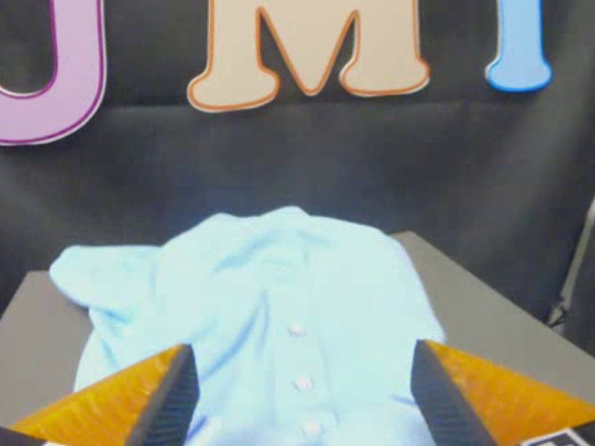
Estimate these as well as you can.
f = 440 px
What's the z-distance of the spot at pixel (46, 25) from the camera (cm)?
42.5
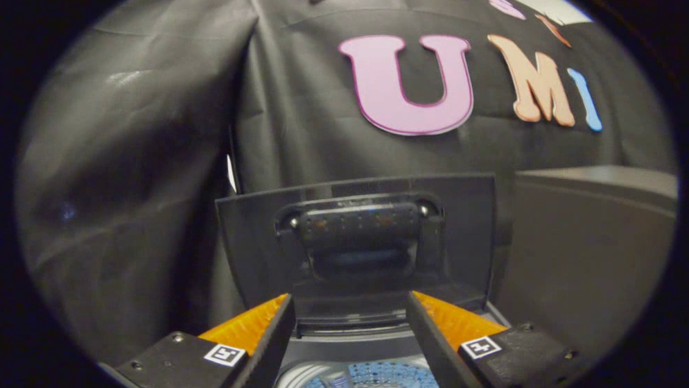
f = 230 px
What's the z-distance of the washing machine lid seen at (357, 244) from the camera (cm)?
24.3
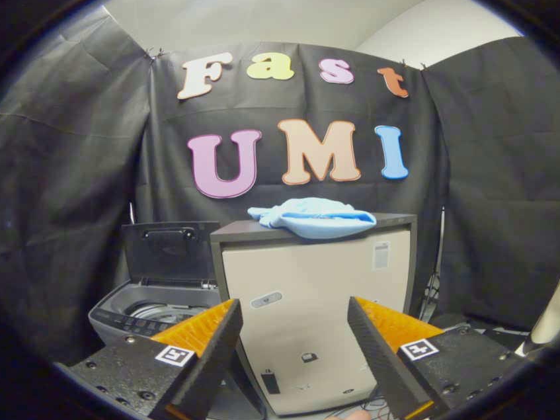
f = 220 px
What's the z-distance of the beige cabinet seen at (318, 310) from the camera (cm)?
34.4
